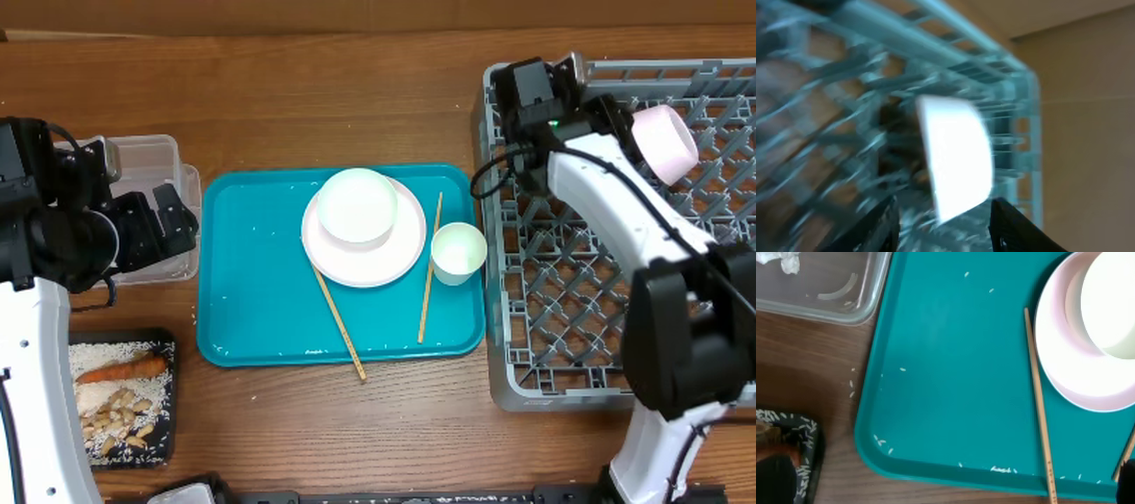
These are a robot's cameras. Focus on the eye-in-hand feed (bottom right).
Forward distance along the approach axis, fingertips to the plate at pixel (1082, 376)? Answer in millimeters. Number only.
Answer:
262
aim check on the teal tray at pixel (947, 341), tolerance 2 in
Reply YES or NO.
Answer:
NO
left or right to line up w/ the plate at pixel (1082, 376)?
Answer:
right
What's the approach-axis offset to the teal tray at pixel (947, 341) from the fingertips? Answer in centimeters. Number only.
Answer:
24.4
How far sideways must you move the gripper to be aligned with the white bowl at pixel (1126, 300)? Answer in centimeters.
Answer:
right by 19.3
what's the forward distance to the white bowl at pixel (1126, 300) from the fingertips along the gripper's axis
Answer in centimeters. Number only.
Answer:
30.2
